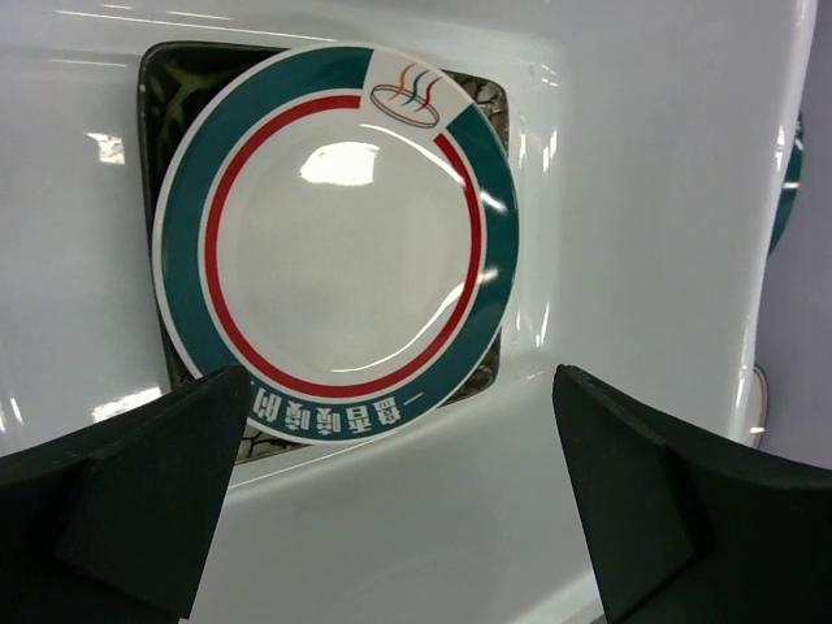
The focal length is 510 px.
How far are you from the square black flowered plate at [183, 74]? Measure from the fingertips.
around 14.9 centimeters
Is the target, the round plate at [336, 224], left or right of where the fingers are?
left
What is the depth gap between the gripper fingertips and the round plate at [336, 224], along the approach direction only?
around 11.1 centimeters
